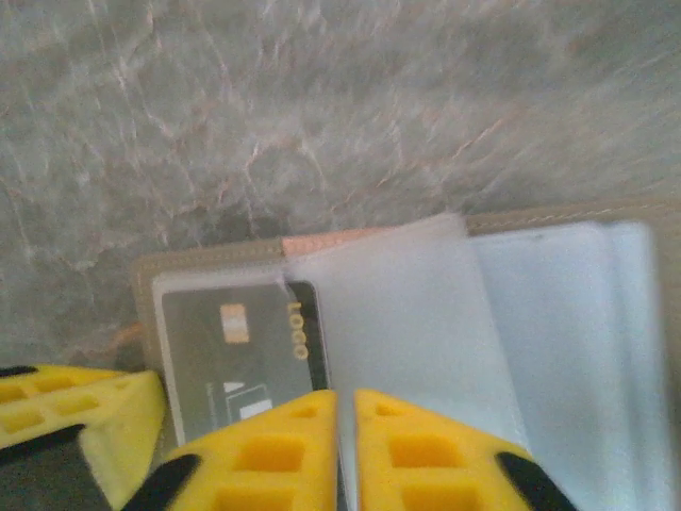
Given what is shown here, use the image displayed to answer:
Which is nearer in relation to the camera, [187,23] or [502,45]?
[502,45]

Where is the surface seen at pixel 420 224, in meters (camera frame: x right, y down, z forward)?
(0.020, -0.007, 0.112)

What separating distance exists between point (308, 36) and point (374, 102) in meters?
0.03

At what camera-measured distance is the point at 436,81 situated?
0.11m

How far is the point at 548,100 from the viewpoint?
0.10m

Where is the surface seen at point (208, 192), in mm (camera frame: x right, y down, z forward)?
(-44, -19, 134)

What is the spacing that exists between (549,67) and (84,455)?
15.0 centimetres

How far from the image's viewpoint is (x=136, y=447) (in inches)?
4.67

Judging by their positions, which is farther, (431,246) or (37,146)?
(37,146)

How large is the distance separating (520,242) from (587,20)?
56 mm

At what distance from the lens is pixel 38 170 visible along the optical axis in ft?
0.51

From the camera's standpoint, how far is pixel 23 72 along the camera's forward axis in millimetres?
153

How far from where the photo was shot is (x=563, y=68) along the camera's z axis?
0.10 meters

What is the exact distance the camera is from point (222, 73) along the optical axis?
12.9 centimetres

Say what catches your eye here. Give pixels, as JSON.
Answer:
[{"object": "clear sleeve", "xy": [395, 310]}]

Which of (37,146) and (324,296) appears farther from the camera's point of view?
(37,146)

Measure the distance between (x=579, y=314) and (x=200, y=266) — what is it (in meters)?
0.11

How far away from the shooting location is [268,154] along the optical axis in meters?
0.13
